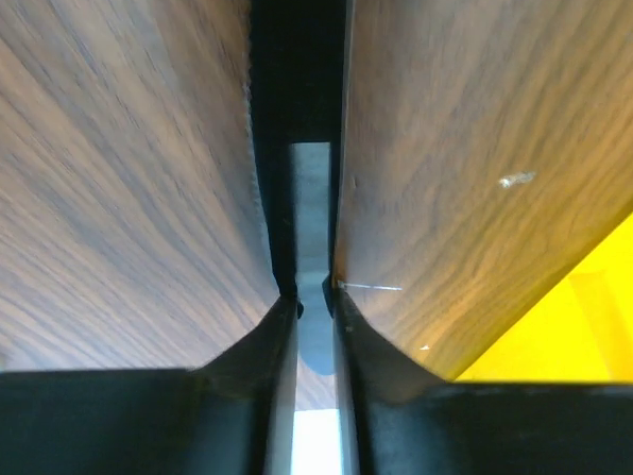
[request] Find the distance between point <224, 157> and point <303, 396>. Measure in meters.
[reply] 0.24m
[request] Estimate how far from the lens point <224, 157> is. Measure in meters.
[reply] 0.09m
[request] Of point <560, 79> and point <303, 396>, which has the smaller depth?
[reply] point <560, 79>
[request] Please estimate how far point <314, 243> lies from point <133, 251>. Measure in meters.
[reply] 0.05m
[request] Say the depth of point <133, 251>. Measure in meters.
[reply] 0.12m
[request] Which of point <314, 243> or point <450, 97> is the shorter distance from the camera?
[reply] point <450, 97>
